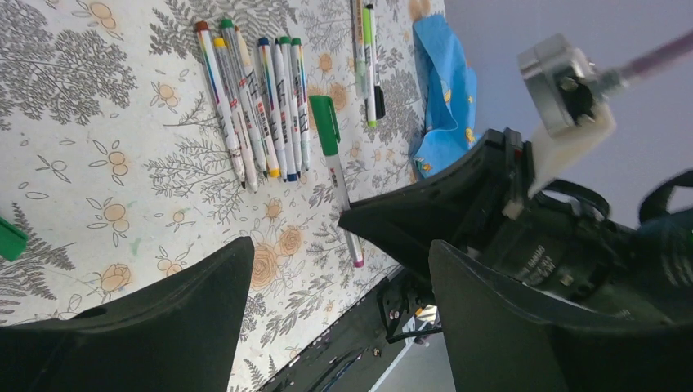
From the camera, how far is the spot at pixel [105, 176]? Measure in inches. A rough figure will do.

9 in, roughly.

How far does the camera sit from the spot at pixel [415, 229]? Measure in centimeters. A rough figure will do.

Roughly 24 cm from the viewpoint.

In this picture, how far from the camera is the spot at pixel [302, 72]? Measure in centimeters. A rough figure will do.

Somewhere near 35 cm.

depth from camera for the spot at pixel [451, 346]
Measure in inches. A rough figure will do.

That's 5 in.

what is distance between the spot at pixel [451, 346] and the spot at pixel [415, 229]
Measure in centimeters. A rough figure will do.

My estimate is 12 cm.

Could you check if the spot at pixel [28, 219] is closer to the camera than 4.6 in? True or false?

False.

